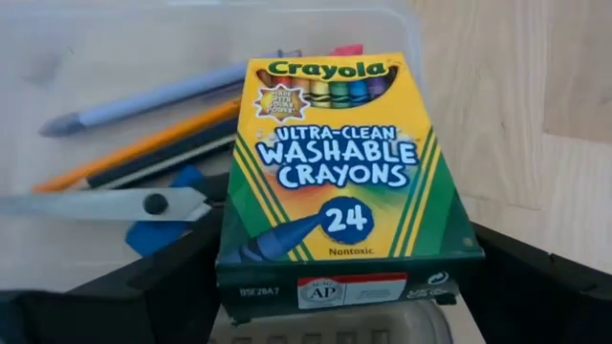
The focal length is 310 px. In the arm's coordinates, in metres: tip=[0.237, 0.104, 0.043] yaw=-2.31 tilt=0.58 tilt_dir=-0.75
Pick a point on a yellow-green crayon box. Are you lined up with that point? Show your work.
Yellow-green crayon box: pixel (347, 234)
Going straight down, the gripper lands at: (337, 226)
Offset right in the image ≈ -0.001 m
Offset up in the image ≈ -0.003 m
Image right, in the arm's axes = (cos(yaw), sin(yaw)) = (cos(-2.31), sin(-2.31)) = (-0.674, -0.739)
Image up, in the arm's axes = (-sin(yaw), cos(yaw)) = (0.739, -0.674)
Move = offset right * image right + offset up * image up = -0.001 * (-0.674, -0.739) + (-0.003) * (0.739, -0.674) = (-0.002, 0.003) m
Goal = tip + move = (0.237, 0.104) + (-0.002, 0.003) = (0.235, 0.107) m
Length of the move = sqrt((-0.002)^2 + 0.003^2) = 0.004 m
Lined up (within 0.02 m)? 0.004 < 0.02, so yes
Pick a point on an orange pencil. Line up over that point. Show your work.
Orange pencil: pixel (211, 118)
Going straight down, the gripper lands at: (337, 226)
Offset right in the image ≈ -0.059 m
Offset up in the image ≈ 0.056 m
Image right, in the arm's axes = (cos(yaw), sin(yaw)) = (cos(-2.31), sin(-2.31)) = (-0.674, -0.739)
Image up, in the arm's axes = (-sin(yaw), cos(yaw)) = (0.739, -0.674)
Move = offset right * image right + offset up * image up = -0.059 * (-0.674, -0.739) + 0.056 * (0.739, -0.674) = (0.081, 0.006) m
Goal = tip + move = (0.237, 0.104) + (0.081, 0.006) = (0.318, 0.110) m
Length of the move = sqrt(0.081^2 + 0.006^2) = 0.081 m
Lined up to begin with (within 0.02 m)? 0.081 >= 0.02, so no
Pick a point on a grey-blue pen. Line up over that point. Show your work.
Grey-blue pen: pixel (222, 77)
Going straight down, the gripper lands at: (337, 226)
Offset right in the image ≈ -0.056 m
Offset up in the image ≈ 0.079 m
Image right, in the arm's axes = (cos(yaw), sin(yaw)) = (cos(-2.31), sin(-2.31)) = (-0.674, -0.739)
Image up, in the arm's axes = (-sin(yaw), cos(yaw)) = (0.739, -0.674)
Move = offset right * image right + offset up * image up = -0.056 * (-0.674, -0.739) + 0.079 * (0.739, -0.674) = (0.096, -0.012) m
Goal = tip + move = (0.237, 0.104) + (0.096, -0.012) = (0.333, 0.092) m
Length of the move = sqrt(0.096^2 + (-0.012)^2) = 0.097 m
Lined up to begin with (within 0.02 m)? 0.097 >= 0.02, so no
